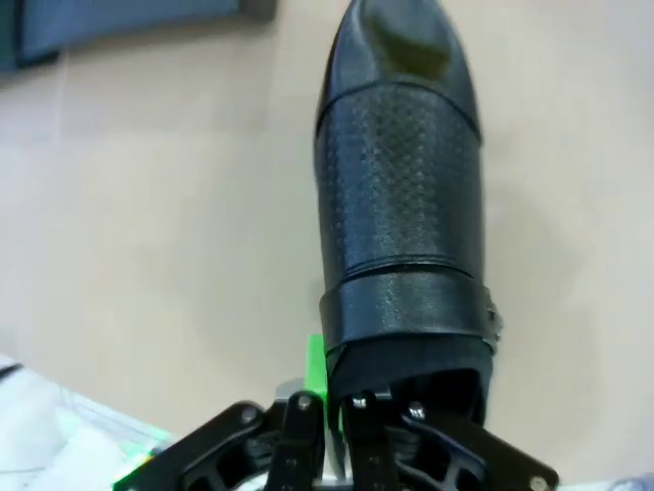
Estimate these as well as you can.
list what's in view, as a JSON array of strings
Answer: ["black shoe", "black gripper fingers", "bright green piece", "beige surface", "dark object at top left", "white material at bottom left"]
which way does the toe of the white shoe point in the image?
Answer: The shoe is actually black, and its toe points toward the top of the image.
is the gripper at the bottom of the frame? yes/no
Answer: Yes, at the bottom edge.
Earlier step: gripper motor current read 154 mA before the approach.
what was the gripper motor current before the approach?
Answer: It was 154 mA before the approach.
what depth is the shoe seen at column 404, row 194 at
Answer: Approximately 13.4 cm.
